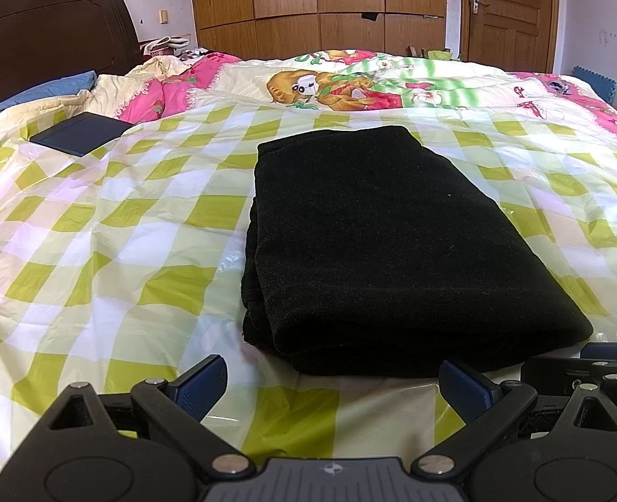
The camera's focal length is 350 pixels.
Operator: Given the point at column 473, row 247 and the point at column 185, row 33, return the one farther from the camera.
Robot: The point at column 185, row 33, it's more distant.
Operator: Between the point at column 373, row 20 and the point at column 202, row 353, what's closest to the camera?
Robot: The point at column 202, row 353 is closer.
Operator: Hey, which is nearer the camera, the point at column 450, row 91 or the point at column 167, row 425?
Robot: Pretty sure it's the point at column 167, row 425.
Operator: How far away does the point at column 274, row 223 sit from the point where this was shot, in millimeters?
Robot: Looks like 236 millimetres.
